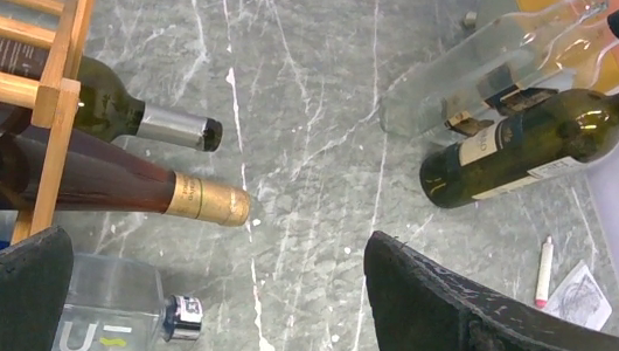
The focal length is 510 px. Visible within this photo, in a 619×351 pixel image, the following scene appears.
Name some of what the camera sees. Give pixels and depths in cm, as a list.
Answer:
- wine rack [53,103]: 20.7 cm
- table [304,162]: 56.9 cm
- gold-capped wine bottle [94,185]: 29.0 cm
- green bottle [105,109]: 36.1 cm

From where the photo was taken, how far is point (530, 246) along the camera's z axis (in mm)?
728

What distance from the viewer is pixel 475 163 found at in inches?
23.24

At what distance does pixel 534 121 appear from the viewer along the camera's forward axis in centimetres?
53.7

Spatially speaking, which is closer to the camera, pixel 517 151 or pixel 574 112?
pixel 574 112

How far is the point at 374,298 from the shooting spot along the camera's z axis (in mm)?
145

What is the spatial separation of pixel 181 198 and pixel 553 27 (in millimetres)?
385

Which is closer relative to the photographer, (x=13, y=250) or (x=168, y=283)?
(x=13, y=250)

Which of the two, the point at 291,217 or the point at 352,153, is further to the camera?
the point at 352,153

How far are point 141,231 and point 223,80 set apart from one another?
0.19 meters

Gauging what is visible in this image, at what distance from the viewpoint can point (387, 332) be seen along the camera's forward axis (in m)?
0.13

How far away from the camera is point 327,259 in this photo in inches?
21.44

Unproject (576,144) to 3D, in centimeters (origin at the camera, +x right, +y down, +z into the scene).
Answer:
(24.9, -2.9, 51.5)

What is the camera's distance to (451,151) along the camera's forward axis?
62.7cm

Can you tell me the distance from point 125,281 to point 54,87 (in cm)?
17.3

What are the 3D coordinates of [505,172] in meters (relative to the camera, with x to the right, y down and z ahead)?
(0.204, -0.003, 0.568)

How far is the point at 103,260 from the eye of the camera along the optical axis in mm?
345

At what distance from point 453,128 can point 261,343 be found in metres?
0.37
